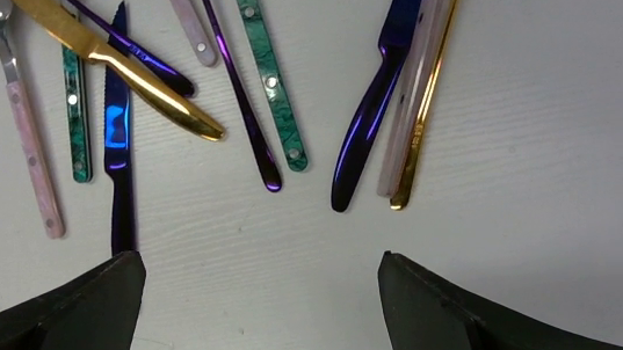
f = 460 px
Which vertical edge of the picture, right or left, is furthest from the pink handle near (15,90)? right
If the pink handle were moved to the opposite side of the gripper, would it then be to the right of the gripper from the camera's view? yes
